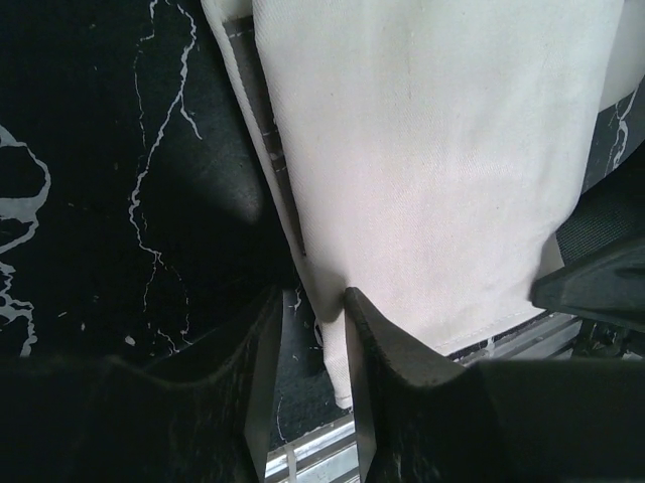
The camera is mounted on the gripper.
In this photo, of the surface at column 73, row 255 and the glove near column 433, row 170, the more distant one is the glove near column 433, row 170.
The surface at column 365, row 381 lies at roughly 8.3 cm from the camera.
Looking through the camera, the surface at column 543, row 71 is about 16.6 cm away.
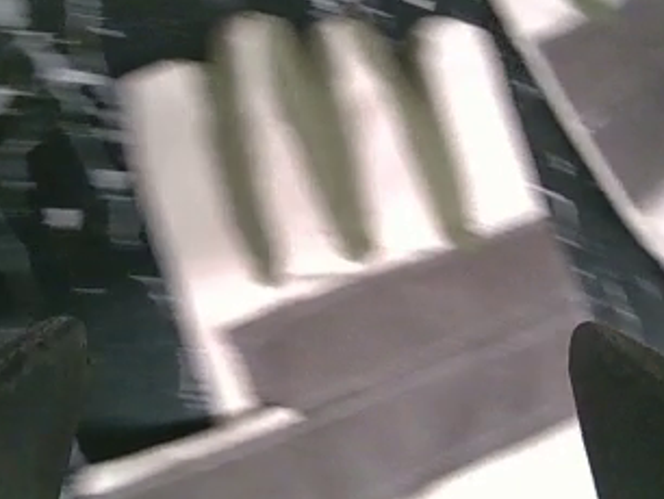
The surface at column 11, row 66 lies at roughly 28.9 cm from the camera.
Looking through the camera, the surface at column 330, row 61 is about 30.4 cm away.
